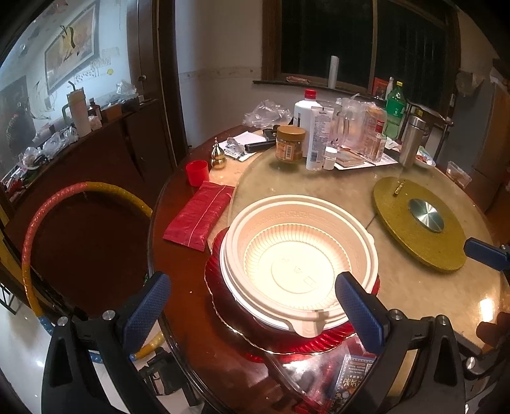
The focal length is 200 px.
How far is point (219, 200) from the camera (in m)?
0.387
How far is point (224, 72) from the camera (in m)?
1.317
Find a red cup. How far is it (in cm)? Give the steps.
Position in the image: (197, 172)
Opposite edges: (186, 175), (209, 172)
Span in the image = sqrt((209 - 186)^2 + (175 - 172)^2) = 23 px
True span ≈ 5.4 cm
Distance from the camera = focal length * true span / span in the image = 200 * 5.4 / 23 = 47.0 cm
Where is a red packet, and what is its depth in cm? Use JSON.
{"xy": [198, 220], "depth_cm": 34.5}
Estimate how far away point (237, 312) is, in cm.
16.5
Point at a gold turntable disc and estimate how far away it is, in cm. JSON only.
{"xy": [414, 229], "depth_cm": 31.6}
